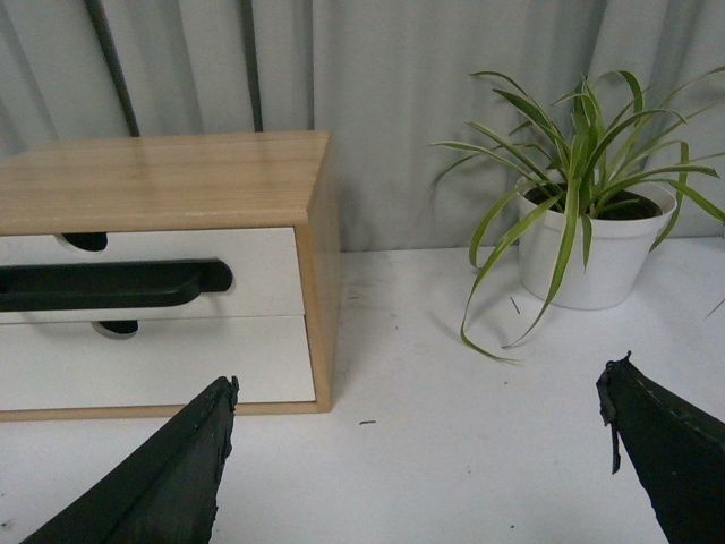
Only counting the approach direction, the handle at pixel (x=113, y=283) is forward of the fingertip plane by 205 millimetres.
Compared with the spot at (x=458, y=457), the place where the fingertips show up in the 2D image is higher.
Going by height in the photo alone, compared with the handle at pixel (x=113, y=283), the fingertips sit lower.
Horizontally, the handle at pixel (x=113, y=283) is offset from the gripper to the left.
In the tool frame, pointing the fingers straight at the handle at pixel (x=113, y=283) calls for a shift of 191 millimetres to the left and 99 millimetres down.
